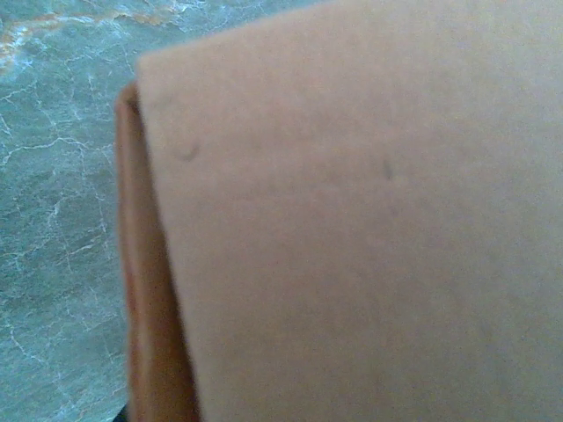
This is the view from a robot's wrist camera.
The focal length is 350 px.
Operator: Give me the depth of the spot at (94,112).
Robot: 15.0cm.
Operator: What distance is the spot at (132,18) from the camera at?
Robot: 15.9cm.
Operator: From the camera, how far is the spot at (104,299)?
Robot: 15.4cm.
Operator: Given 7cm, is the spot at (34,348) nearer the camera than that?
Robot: Nope.
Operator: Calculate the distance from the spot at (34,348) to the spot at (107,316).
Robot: 2.8cm.
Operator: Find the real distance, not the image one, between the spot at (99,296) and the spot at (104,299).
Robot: 0.2cm.
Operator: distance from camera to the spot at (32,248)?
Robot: 13.7cm.
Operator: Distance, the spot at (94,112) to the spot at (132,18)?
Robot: 4.9cm.
